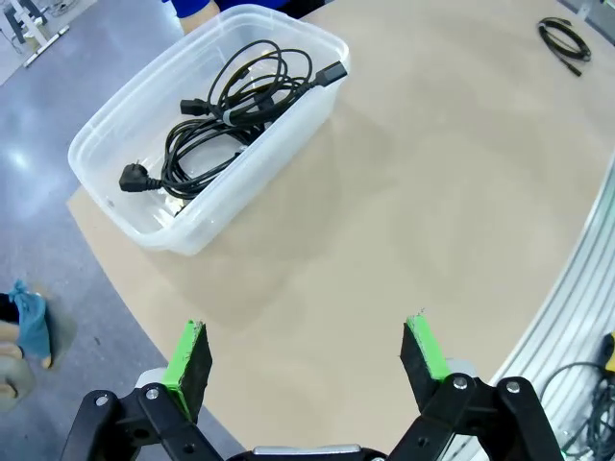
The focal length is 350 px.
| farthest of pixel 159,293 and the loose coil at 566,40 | loose coil at 566,40 |
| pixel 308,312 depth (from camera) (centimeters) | 39 |
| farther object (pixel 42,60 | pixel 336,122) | pixel 42,60 |
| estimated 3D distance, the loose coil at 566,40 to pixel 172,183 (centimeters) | 87 |
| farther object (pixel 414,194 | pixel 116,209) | pixel 414,194 |
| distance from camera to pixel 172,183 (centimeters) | 40 |
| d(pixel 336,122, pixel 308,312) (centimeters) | 26 |
